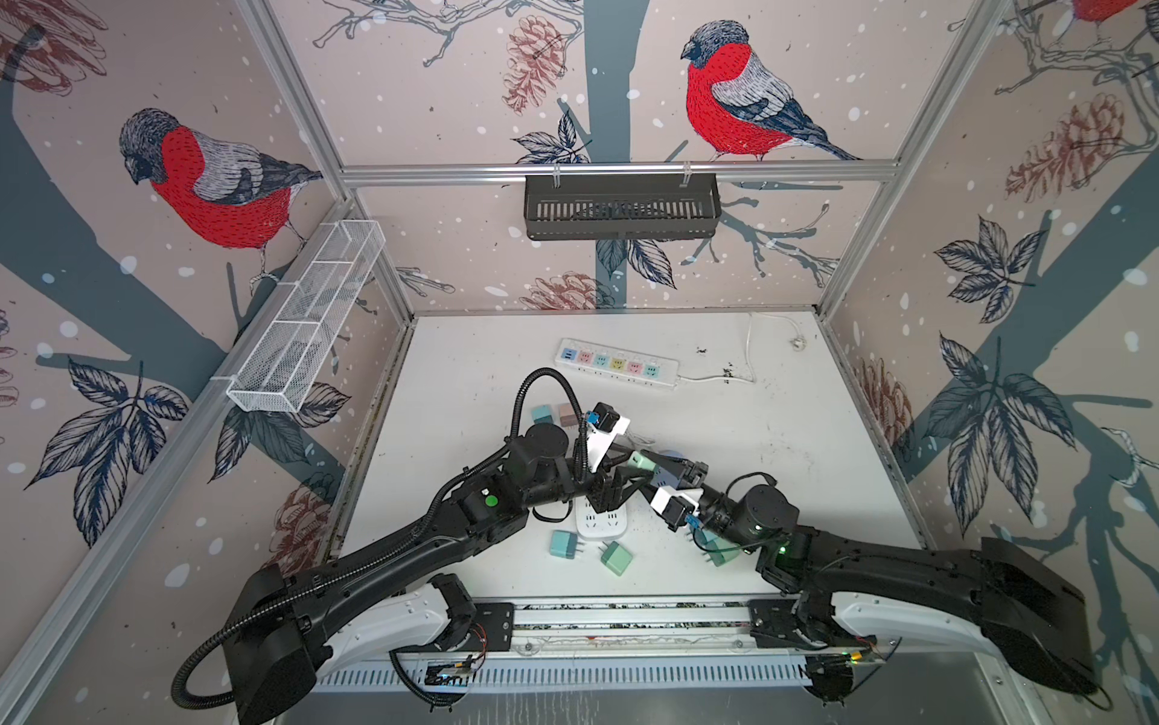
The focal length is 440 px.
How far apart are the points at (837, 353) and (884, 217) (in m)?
0.364
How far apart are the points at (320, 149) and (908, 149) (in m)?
1.193
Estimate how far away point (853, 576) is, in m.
0.536
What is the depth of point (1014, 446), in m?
0.688
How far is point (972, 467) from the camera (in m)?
0.772
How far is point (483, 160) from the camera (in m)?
0.934
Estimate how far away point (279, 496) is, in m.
0.808
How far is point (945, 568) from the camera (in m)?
0.474
